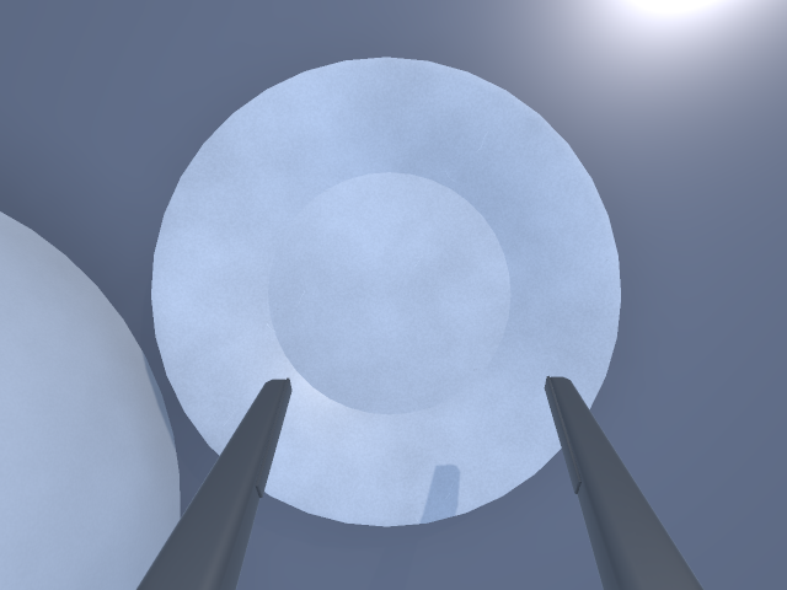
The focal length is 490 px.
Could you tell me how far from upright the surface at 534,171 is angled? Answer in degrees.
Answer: 67
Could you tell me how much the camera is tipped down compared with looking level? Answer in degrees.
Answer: 86
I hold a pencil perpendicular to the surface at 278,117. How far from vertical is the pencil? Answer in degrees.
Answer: 23
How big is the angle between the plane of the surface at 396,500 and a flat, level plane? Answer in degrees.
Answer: 23
